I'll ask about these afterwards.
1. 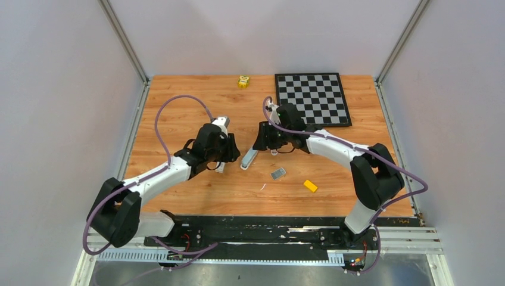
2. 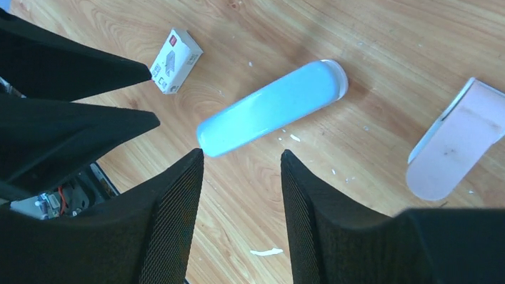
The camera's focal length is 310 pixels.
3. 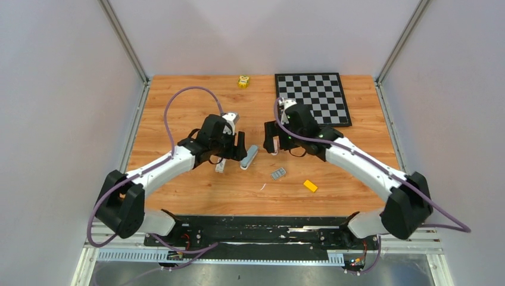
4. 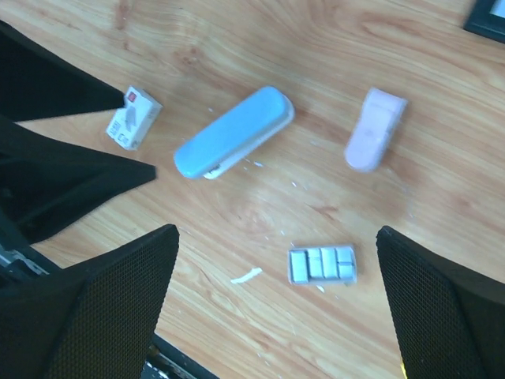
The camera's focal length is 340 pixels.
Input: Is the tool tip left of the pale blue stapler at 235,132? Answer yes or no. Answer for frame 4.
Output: No
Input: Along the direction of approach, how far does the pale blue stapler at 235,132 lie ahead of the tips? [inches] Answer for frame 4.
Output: Approx. 4.9 inches.
